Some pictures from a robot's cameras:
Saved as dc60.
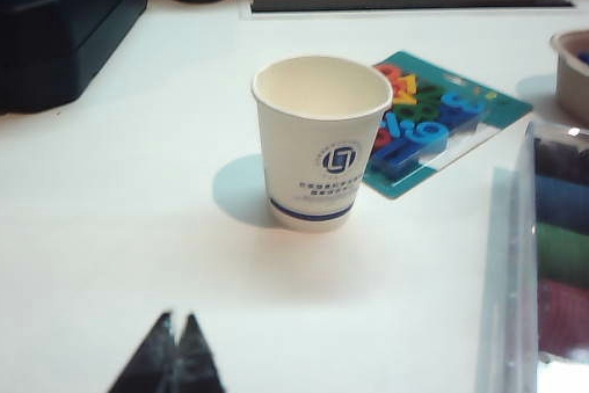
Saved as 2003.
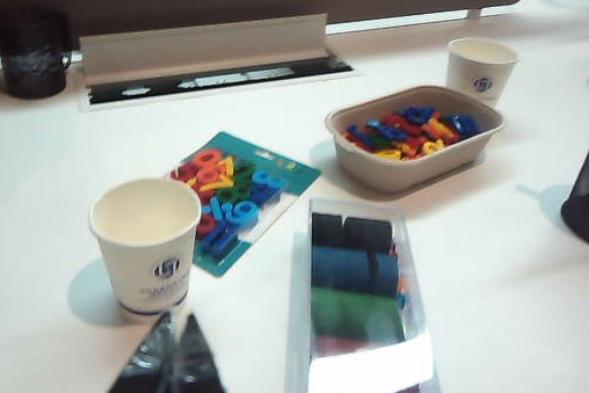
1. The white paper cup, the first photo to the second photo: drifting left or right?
left
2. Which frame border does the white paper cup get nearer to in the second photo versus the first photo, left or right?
left
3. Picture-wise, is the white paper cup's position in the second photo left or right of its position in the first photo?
left
